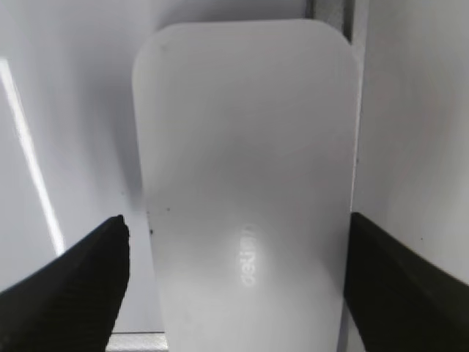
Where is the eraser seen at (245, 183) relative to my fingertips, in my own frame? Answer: 4 millimeters to the right, 23 millimeters up, 4 millimeters back.
